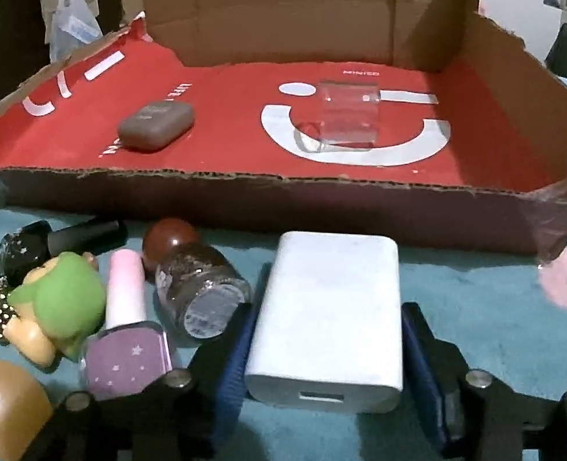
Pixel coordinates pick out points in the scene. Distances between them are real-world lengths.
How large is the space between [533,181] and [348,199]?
0.10 m

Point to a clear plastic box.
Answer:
(347, 115)

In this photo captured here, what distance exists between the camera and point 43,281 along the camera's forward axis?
0.345ft

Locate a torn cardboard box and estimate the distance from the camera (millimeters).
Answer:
(268,196), 132 millimeters

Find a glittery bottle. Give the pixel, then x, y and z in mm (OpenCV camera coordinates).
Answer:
[204, 289], at (-26, 19, 113)

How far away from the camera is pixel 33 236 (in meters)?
0.15

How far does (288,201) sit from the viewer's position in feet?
0.43

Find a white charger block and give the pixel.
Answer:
(326, 312)

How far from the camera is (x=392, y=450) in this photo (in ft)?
0.29

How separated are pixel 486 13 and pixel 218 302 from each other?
1.41 meters

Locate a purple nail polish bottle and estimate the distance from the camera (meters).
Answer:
[126, 341], 0.105 meters

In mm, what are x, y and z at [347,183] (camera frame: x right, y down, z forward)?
(21, -16, 116)

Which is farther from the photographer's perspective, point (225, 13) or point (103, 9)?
point (103, 9)

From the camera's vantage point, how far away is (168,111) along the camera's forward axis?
22.6 centimetres

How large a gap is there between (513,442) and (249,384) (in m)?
0.07

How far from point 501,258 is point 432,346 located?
0.263 feet

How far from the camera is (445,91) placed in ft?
0.89

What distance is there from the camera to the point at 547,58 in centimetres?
98.5

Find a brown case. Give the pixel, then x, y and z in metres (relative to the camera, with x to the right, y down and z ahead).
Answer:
[156, 125], at (-0.085, -0.068, 0.216)

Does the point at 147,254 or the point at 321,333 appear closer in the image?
the point at 321,333

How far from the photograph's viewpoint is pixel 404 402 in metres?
0.10

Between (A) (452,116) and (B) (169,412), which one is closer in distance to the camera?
(B) (169,412)

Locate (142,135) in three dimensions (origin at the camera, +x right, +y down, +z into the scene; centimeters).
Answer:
(-9.4, -6.2, 21.5)
